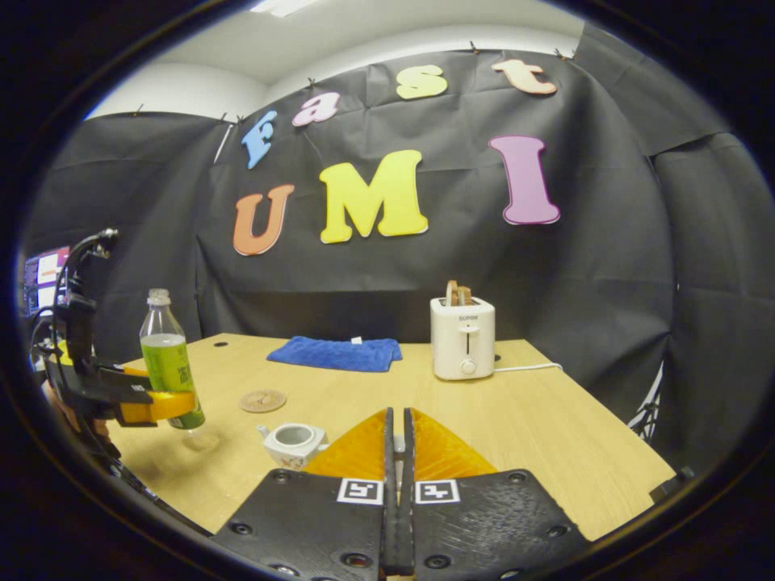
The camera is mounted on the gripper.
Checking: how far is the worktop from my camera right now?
The worktop sits about 0.336 m away.

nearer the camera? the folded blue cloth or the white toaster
The white toaster is closer to the camera.

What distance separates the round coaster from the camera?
About 0.423 m from the camera.

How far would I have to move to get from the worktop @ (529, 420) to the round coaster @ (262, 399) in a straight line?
About 0.458 m, straight-line.

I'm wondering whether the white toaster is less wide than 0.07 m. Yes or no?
no

